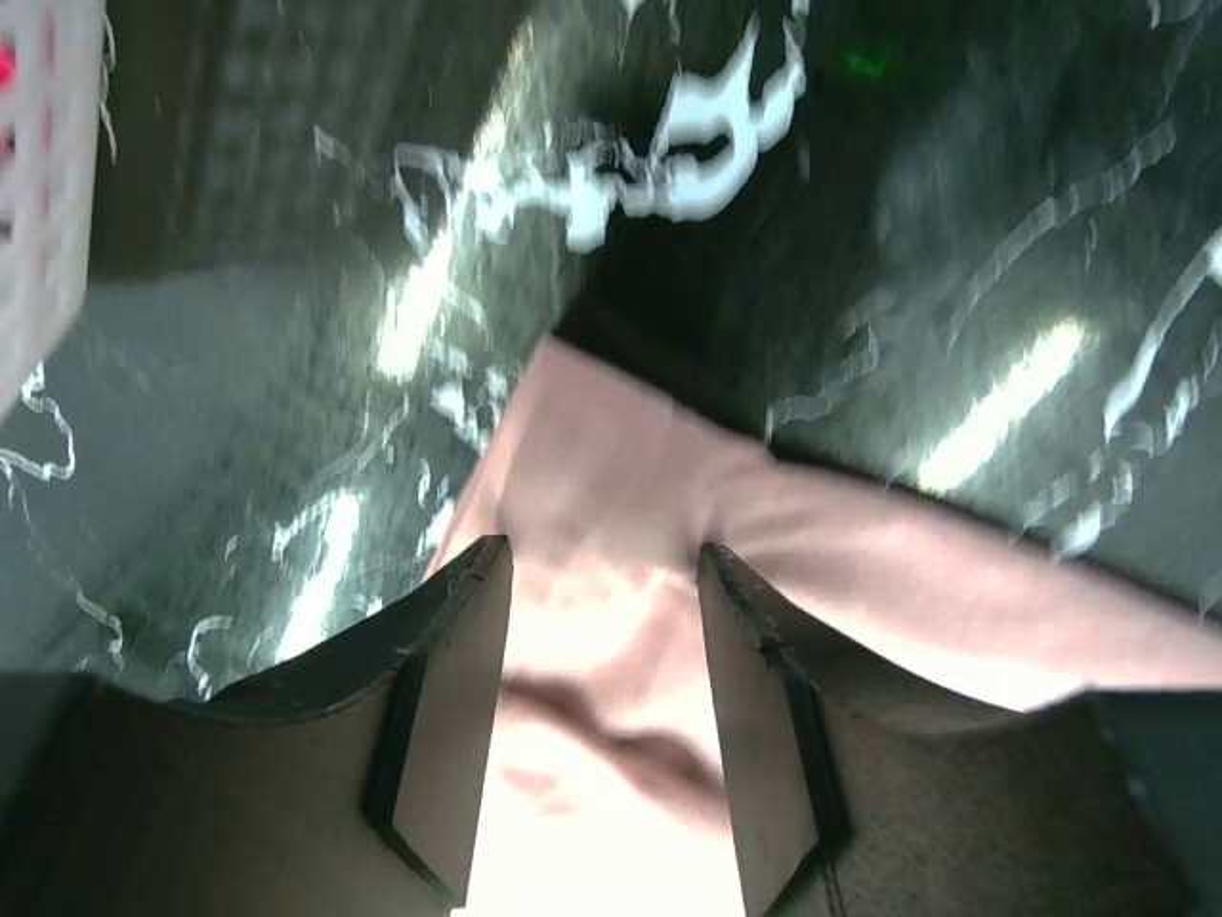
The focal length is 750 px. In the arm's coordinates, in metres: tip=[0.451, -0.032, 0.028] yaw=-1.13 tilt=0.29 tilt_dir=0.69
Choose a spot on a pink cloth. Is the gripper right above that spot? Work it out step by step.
Pink cloth: pixel (604, 482)
Where the gripper would land: (604, 559)
Offset right in the picture ~ 0.000 m
Offset up in the picture ~ 0.018 m
Picture right, in the arm's axes = (cos(yaw), sin(yaw)) = (cos(-1.13), sin(-1.13)) = (0.427, -0.904)
Picture up, in the arm's axes = (-sin(yaw), cos(yaw)) = (0.904, 0.427)
Move = offset right * picture right + offset up * picture up = 0.000 * (0.427, -0.904) + 0.018 * (0.904, 0.427) = (0.016, 0.008) m
New position = tip + move = (0.451, -0.032) + (0.016, 0.008) = (0.467, -0.024) m
Distance to move = sqrt(0.016**2 + 0.008**2) = 0.018 m
Lined up (within 0.02 m)? 0.018 < 0.02, so yes
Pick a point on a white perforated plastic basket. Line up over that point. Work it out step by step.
White perforated plastic basket: pixel (48, 37)
Where the gripper would land: (604, 559)
Offset right in the picture ~ -0.066 m
Offset up in the picture ~ 0.091 m
Picture right, in the arm's axes = (cos(yaw), sin(yaw)) = (cos(-1.13), sin(-1.13)) = (0.427, -0.904)
Picture up, in the arm's axes = (-sin(yaw), cos(yaw)) = (0.904, 0.427)
Move = offset right * picture right + offset up * picture up = -0.066 * (0.427, -0.904) + 0.091 * (0.904, 0.427) = (0.054, 0.099) m
New position = tip + move = (0.451, -0.032) + (0.054, 0.099) = (0.505, 0.067) m
Distance to move = sqrt(0.054**2 + 0.099**2) = 0.113 m
Lined up already (within 0.02 m)? 0.113 >= 0.02, so no
